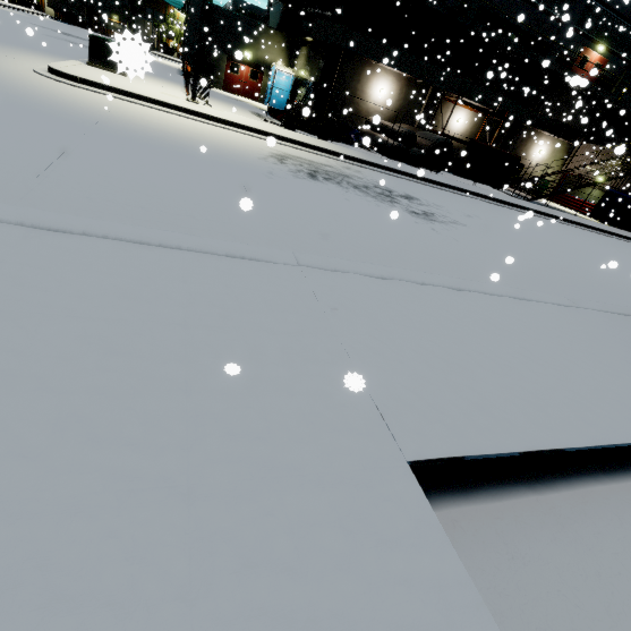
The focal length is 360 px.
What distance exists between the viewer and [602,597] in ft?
7.75

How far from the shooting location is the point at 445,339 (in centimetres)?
367

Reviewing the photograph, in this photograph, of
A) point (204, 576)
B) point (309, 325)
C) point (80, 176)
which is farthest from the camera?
point (80, 176)

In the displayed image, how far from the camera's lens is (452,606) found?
1.56m

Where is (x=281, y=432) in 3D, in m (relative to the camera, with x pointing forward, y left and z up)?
(2.05, 0.20, -0.66)

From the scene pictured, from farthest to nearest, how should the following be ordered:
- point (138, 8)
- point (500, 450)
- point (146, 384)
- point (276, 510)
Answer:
point (138, 8) → point (500, 450) → point (146, 384) → point (276, 510)

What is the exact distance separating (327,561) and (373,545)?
246 millimetres

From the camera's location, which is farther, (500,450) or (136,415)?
(500,450)

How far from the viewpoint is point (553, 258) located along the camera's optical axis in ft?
35.4

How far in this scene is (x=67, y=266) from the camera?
274 cm

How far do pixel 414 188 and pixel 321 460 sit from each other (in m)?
14.5

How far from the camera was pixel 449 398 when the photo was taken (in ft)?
9.34

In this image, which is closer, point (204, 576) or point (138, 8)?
point (204, 576)

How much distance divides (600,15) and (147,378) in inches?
1541

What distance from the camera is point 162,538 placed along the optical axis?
56.0 inches

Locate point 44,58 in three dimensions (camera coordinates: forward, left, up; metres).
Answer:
(14.55, 11.14, 10.56)

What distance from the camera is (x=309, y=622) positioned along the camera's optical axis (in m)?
1.35

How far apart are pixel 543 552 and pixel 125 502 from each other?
2.68 metres

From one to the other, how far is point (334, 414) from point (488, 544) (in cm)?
136

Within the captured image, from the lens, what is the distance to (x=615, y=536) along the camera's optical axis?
284 cm

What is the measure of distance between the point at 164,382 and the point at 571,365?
13.6ft

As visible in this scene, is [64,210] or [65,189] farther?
[65,189]

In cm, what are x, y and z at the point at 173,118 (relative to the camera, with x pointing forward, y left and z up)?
(1161, 461, 638)
